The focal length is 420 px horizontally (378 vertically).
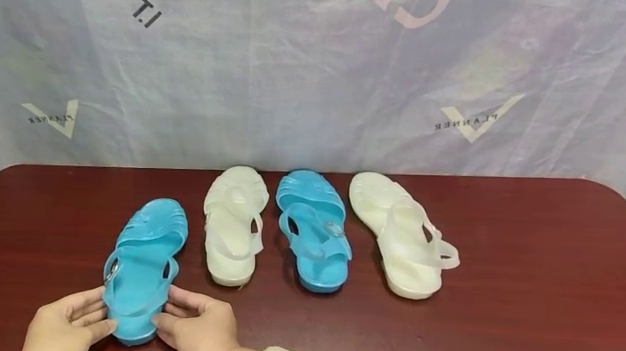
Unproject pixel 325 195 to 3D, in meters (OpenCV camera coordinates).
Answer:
(0.017, 0.033, 0.636)

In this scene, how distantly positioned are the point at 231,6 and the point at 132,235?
0.34 m

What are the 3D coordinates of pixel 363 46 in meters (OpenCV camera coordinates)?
(0.060, -0.173, 0.527)

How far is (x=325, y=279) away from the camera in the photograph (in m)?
0.52

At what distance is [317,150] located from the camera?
69.0 centimetres

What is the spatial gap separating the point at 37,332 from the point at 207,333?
15.8cm

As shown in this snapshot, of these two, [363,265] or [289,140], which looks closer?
[363,265]

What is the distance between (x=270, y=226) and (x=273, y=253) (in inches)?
2.16

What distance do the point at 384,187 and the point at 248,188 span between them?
0.20 meters

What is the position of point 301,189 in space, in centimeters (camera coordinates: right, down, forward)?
(-1.8, 2.3, 63.7)

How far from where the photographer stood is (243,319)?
1.614 feet

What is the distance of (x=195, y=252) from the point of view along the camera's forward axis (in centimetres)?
56.0

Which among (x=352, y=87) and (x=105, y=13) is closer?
(x=105, y=13)

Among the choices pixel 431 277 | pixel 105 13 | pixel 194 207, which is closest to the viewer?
pixel 105 13

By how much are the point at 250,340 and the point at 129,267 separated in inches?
6.77

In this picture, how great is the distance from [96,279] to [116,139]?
252mm

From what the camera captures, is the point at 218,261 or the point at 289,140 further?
the point at 289,140

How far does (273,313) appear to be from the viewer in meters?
0.50

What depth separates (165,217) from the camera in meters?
0.56

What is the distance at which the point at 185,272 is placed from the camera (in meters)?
0.54

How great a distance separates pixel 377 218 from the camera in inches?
24.09

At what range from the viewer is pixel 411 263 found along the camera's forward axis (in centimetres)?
54.7

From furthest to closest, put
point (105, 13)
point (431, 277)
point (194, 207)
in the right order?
1. point (194, 207)
2. point (431, 277)
3. point (105, 13)
